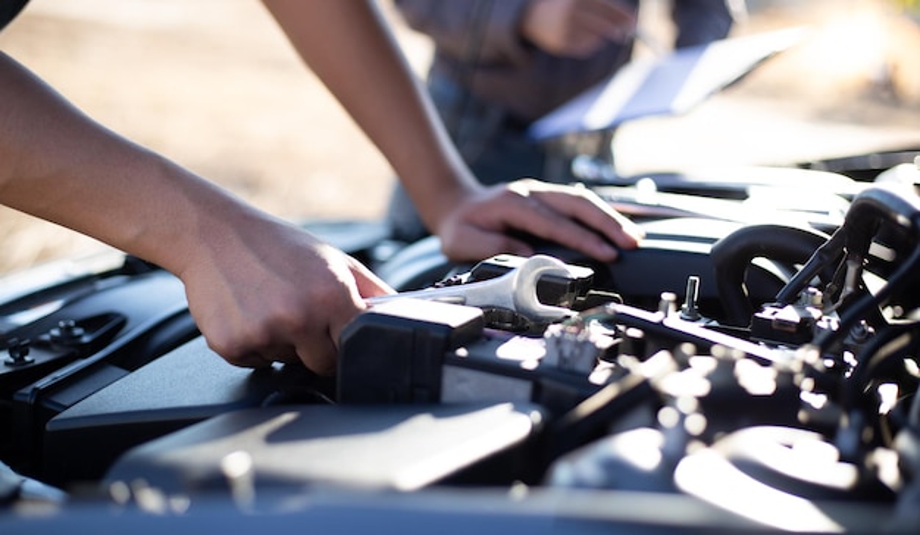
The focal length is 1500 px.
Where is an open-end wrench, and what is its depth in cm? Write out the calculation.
Position in the image: (500, 291)
Endpoints: (366, 300), (569, 274)
Apparent size = sqrt((569 - 366)^2 + (300 - 274)^2) = 205 px
Physical size: about 10.5 cm
Depth = focal length * physical size / apparent size = 1500 * 10.5 / 205 = 76.8 cm
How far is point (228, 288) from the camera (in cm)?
74.3
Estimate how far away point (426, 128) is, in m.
1.071
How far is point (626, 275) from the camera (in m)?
0.888
